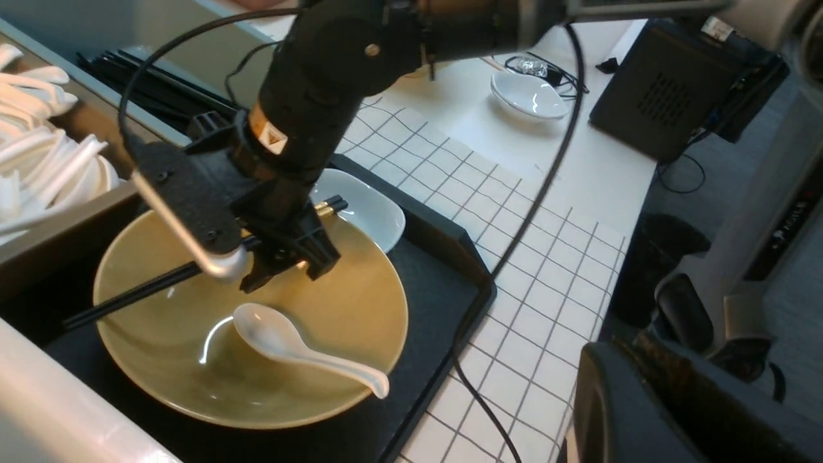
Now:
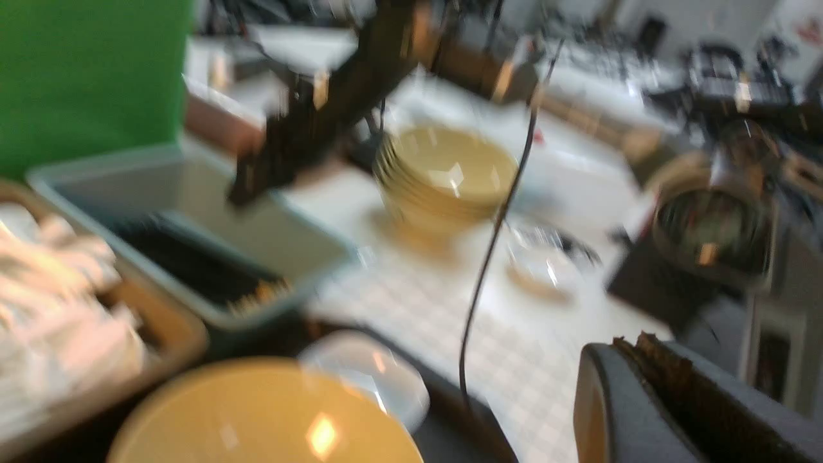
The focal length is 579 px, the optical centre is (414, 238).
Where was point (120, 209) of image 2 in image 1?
[76, 40]
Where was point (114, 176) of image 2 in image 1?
[64, 3]
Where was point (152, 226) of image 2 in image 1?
[116, 60]
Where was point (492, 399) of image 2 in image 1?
[468, 221]
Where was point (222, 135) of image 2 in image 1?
out of view
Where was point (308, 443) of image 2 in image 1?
hidden
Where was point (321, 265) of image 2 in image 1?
hidden
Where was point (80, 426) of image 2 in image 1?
[55, 239]
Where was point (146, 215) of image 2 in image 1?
[105, 48]
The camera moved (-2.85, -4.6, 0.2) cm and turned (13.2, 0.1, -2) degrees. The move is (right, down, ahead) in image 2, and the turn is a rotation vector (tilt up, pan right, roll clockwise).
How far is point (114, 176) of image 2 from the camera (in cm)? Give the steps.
In image 1: (64, 3)
Lens distortion: small
Without the rotation = (64, 3) rotated by (-13.2, -0.1, 2) degrees = (91, 136)
Disparity in y = 136 − 176 = -40 px
Pixels from centre = 136 − 238 = -102 px
Depth = (focal length × move down − pixels from centre × move ahead) ÷ disparity = (579 × (-4.6) − (-102) × 0.2) ÷ (-40) = (-2663.4 − (-20.4)) ÷ (-40) = -2643 ÷ (-40) = 66.1 cm
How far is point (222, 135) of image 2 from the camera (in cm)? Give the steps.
In image 1: out of view, so can't triangulate
Estimated depth ≈ 94.4 cm
